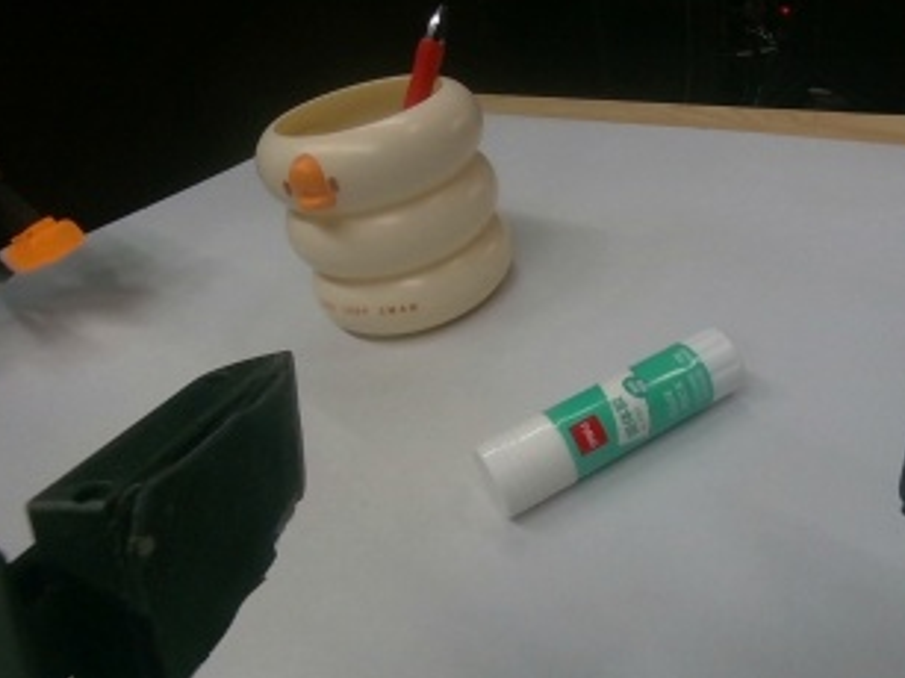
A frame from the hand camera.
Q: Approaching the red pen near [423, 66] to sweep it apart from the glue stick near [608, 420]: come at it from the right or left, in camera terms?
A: right
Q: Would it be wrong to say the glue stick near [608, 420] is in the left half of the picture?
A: yes
